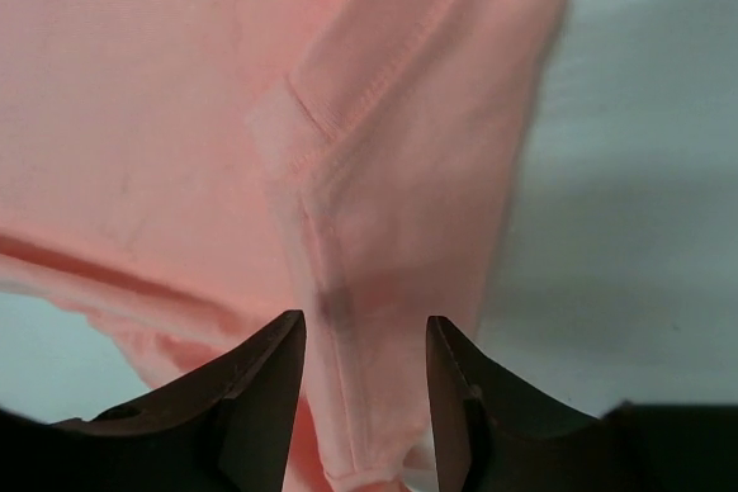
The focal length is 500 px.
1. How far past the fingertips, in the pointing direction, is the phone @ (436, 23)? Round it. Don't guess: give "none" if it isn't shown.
none
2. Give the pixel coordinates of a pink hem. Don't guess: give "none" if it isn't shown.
(372, 292)
